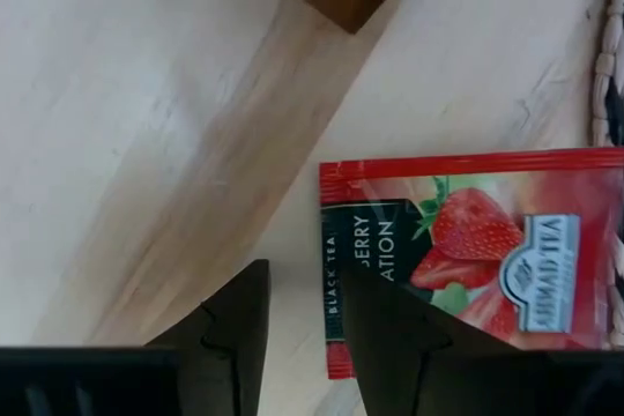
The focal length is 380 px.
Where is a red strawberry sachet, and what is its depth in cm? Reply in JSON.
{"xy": [481, 229], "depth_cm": 8.7}
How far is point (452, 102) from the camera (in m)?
0.086
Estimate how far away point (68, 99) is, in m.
0.084
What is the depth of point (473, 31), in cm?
8.4
